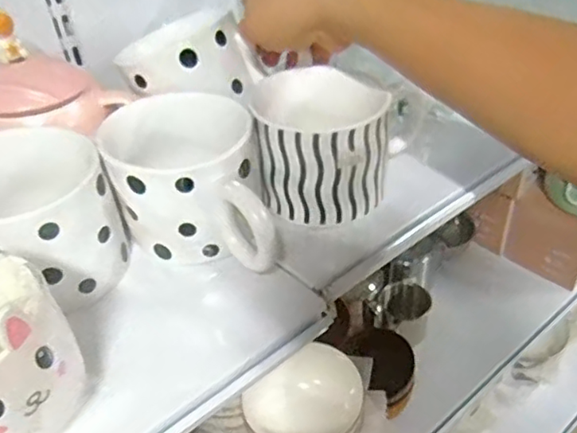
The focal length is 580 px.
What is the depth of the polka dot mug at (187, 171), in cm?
39.1
